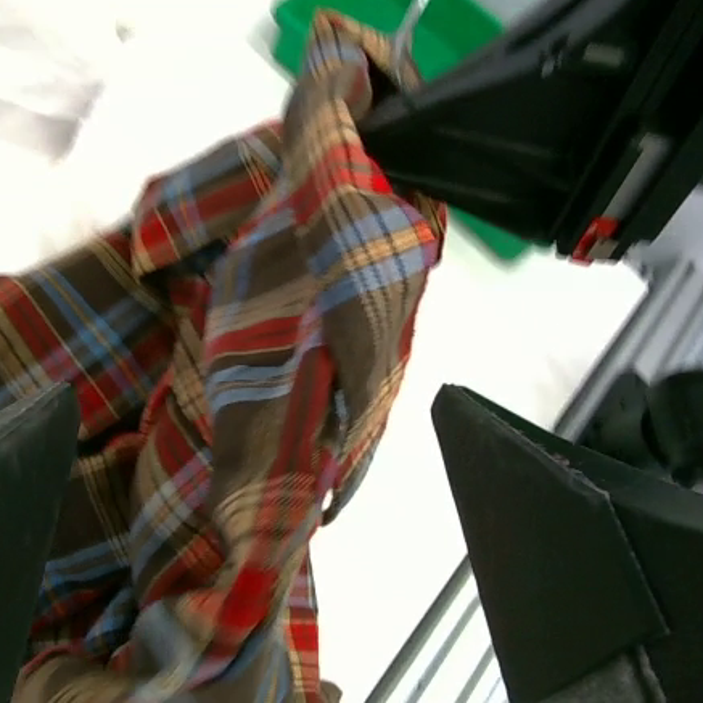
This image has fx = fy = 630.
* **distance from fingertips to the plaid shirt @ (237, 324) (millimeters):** 90
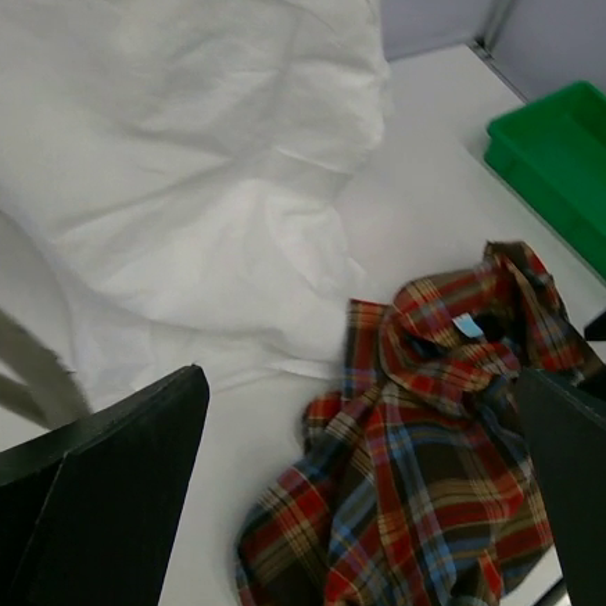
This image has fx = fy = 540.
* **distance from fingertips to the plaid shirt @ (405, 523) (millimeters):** 340
